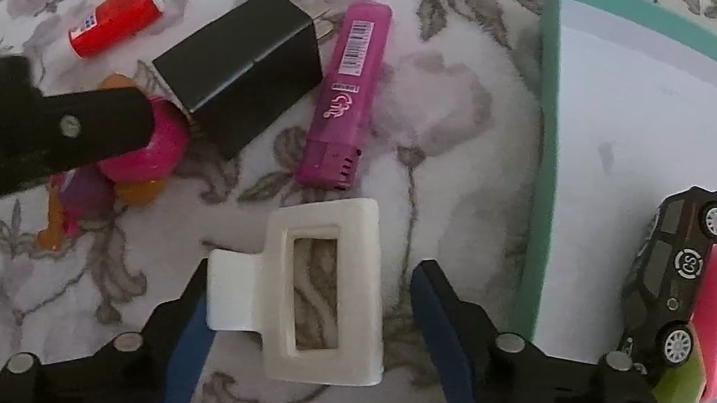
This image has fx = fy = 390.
Query: Sorting detections by x ascending, would the teal-rimmed white tray @ (557,96) come after or before an object sitting exactly at the image centre?
Result: after
Query: Taking min over x of the image's centre point and the black charger block @ (239,72), which would be picked, the object or the centre?
Result: the object
